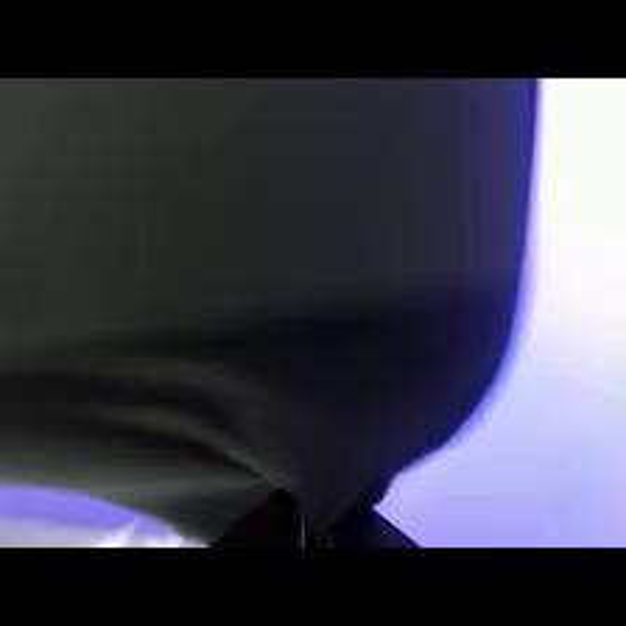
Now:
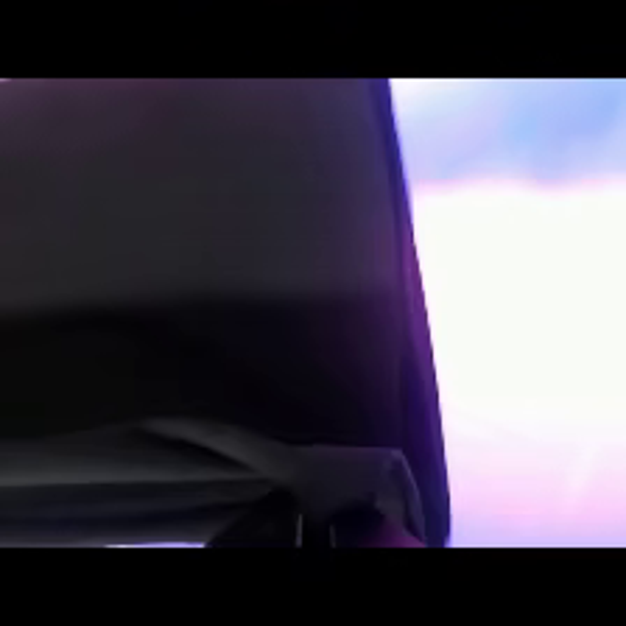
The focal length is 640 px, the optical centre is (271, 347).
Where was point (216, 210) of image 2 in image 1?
out of view
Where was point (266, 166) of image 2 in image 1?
out of view
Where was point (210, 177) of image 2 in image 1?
out of view
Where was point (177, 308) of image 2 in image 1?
out of view
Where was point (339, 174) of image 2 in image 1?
out of view
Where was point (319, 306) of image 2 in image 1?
out of view
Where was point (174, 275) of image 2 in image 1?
out of view
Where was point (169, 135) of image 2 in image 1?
out of view
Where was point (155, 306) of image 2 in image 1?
out of view
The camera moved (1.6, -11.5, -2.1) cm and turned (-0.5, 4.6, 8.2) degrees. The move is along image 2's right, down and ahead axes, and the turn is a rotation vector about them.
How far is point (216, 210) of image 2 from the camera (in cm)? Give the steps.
Same point in image 1: out of view, so can't triangulate
Depth by eye ~ 20.5 cm
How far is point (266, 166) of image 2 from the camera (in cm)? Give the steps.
Same point in image 1: out of view, so can't triangulate
Depth by eye ~ 20.1 cm
